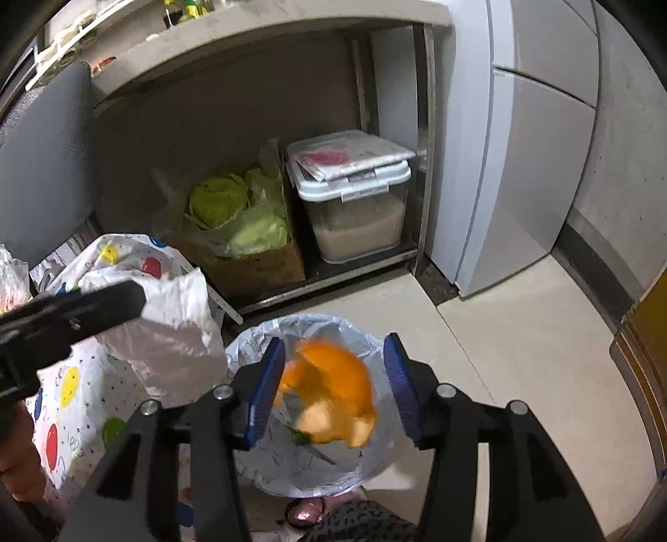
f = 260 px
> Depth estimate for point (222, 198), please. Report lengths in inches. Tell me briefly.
About 23.3 inches.
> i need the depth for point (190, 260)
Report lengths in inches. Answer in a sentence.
The camera is 20.5 inches from point (190, 260).
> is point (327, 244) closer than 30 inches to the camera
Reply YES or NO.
YES.
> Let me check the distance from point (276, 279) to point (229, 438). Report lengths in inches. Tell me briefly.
22.7 inches or so.
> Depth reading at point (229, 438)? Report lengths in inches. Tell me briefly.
Depth: 2.5 inches.
